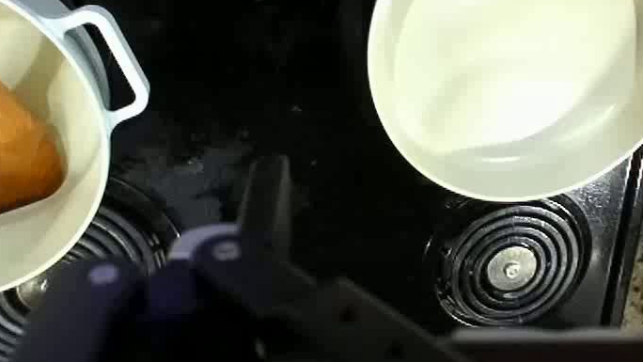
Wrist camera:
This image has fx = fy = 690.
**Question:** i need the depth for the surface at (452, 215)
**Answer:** Estimated at 69.3 cm.

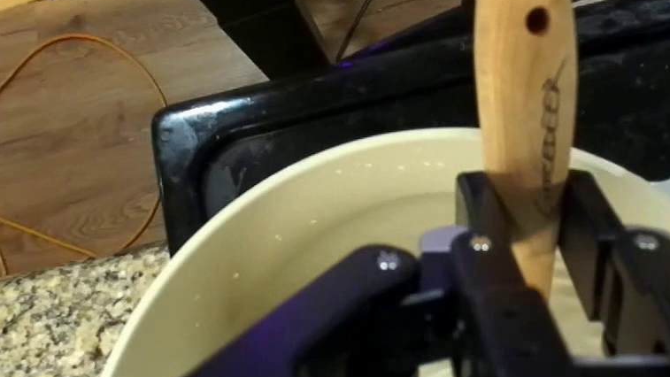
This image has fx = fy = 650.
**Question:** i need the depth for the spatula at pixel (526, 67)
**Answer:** Estimated at 14.2 cm.

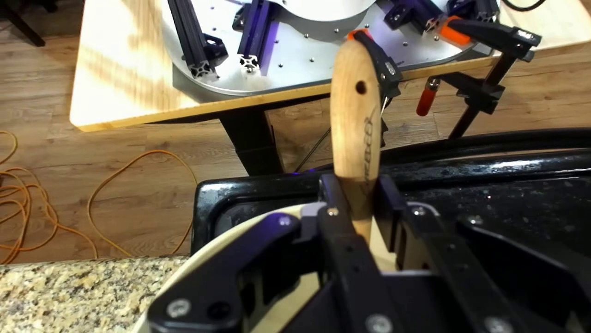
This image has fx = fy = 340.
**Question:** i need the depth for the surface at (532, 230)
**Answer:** Estimated at 31.4 cm.

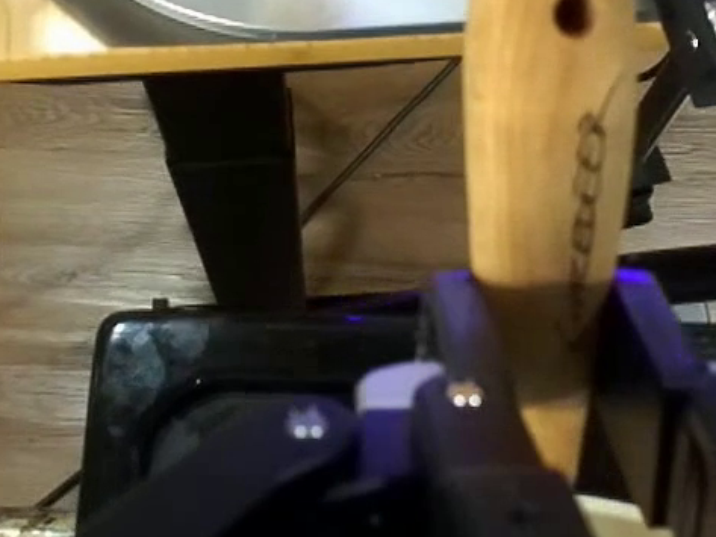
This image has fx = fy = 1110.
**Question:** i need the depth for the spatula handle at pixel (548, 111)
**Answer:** Estimated at 15.3 cm.

